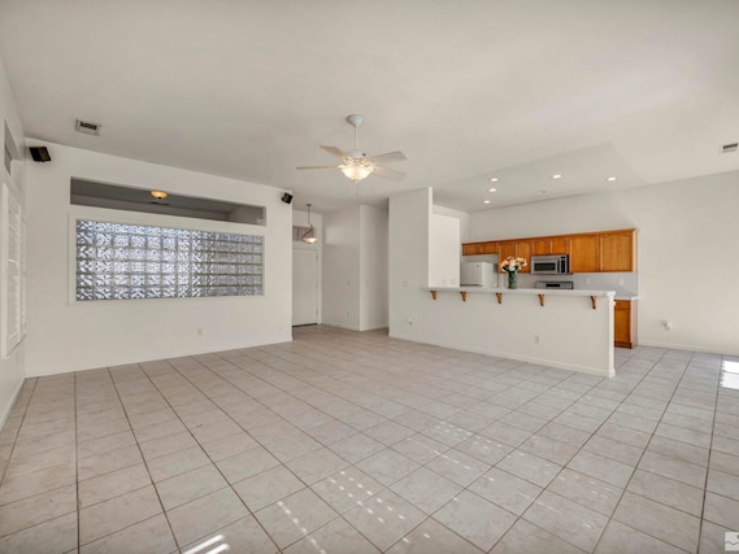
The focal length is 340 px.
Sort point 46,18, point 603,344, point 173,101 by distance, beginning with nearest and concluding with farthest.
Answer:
point 46,18
point 173,101
point 603,344

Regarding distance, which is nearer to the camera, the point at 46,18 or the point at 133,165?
the point at 46,18

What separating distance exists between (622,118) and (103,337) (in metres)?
6.80

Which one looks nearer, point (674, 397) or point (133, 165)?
point (674, 397)

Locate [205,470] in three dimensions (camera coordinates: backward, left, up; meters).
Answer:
(-2.19, 1.02, -1.22)

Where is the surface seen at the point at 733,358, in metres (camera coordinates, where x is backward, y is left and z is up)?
(-4.74, -5.43, -1.22)

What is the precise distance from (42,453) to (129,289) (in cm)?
293

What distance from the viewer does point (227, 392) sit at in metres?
3.66

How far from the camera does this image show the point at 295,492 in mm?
1937

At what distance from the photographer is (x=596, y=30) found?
7.20ft

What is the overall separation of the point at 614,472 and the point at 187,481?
8.53ft

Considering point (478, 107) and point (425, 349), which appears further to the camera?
point (425, 349)

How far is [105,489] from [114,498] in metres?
0.14

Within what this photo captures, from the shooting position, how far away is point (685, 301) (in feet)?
17.6

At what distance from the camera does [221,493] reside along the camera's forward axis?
6.38 ft

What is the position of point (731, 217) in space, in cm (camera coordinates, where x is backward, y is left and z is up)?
(-494, -564, 93)

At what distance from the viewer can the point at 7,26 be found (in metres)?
2.45

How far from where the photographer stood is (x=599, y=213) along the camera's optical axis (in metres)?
6.29

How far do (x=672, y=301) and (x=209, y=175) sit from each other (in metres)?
8.01

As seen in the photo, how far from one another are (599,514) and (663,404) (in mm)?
2190

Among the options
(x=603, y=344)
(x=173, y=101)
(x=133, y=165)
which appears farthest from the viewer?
(x=133, y=165)

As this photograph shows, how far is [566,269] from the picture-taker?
648 cm

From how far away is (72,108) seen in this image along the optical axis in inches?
140
